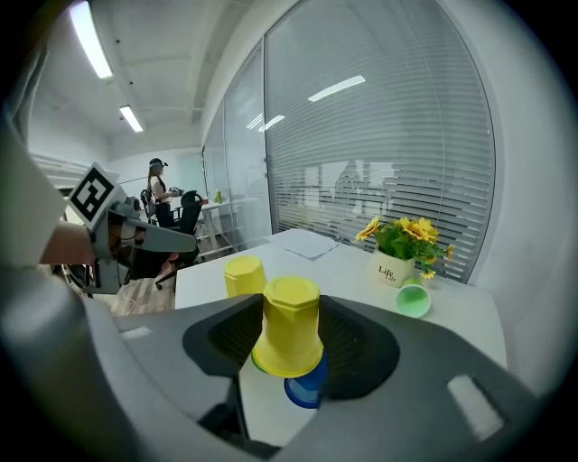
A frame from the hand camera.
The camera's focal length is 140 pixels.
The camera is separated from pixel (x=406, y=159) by 320 millimeters.
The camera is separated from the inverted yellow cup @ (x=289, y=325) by 89 millimeters.
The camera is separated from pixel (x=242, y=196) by 1377 millimeters.
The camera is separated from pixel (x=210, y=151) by 2393 millimeters.
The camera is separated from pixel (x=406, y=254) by 262 millimeters.
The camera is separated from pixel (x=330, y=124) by 482 millimeters.
